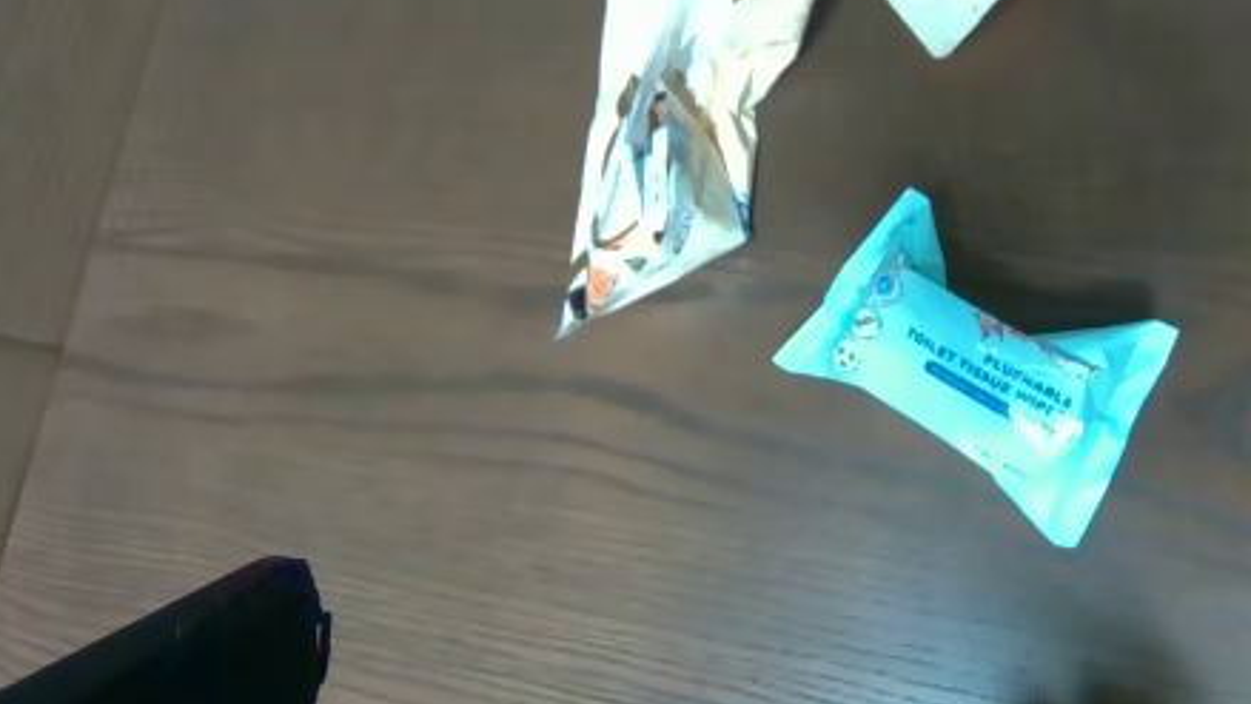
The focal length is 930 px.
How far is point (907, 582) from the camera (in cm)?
35.4
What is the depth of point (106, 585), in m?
0.469
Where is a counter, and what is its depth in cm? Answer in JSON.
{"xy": [411, 599], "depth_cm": 41.5}
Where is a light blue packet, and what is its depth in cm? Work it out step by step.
Location: (984, 366)
Endpoints: (846, 262), (1126, 443)
Span in pixels = sqrt((1126 - 846)^2 + (443 - 262)^2) = 333 px
Actual span: about 11.9 cm
Distance = focal length * actual span / span in pixels = 930 * 11.9 / 333 = 33.2 cm
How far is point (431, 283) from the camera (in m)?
0.450
